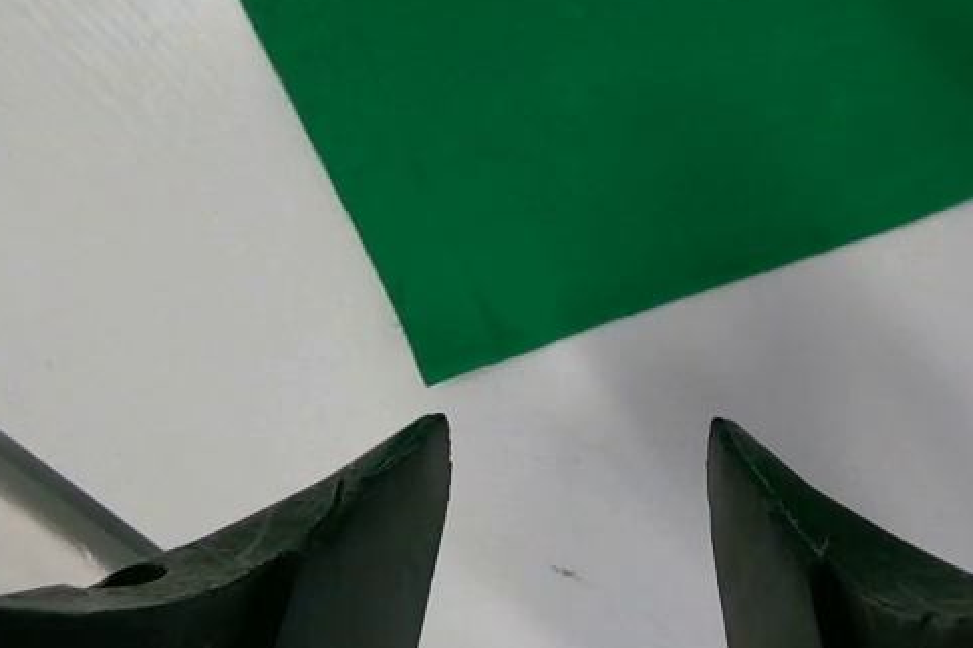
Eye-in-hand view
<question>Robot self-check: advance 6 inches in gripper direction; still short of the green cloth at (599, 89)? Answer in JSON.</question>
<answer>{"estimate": false}</answer>
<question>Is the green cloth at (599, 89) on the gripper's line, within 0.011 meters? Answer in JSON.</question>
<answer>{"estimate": false}</answer>
